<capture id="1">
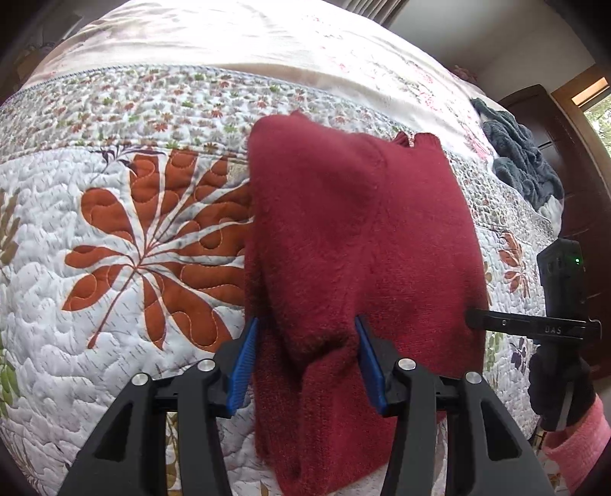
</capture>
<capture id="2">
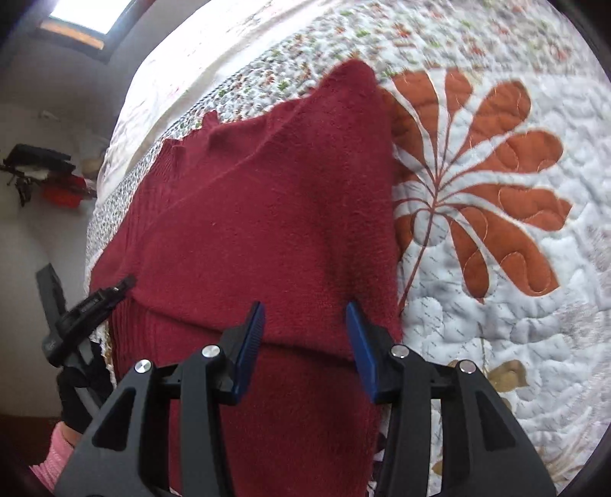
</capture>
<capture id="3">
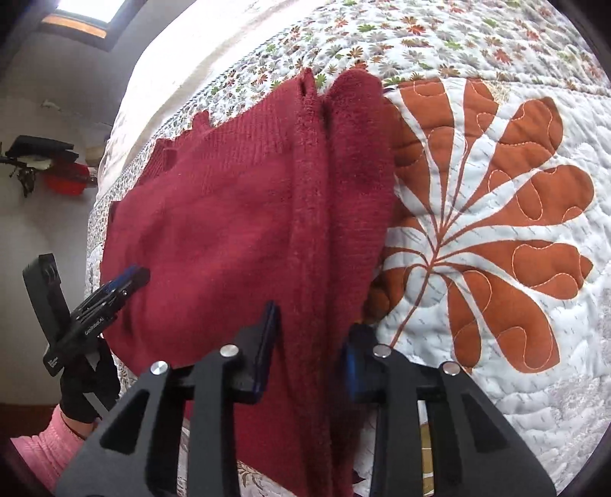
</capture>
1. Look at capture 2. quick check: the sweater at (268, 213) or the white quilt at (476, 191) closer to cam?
the white quilt
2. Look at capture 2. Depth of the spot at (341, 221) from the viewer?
12.3 centimetres
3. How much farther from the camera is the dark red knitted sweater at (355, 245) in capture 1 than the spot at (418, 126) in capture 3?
4.2 centimetres
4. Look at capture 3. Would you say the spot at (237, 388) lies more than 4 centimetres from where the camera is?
yes
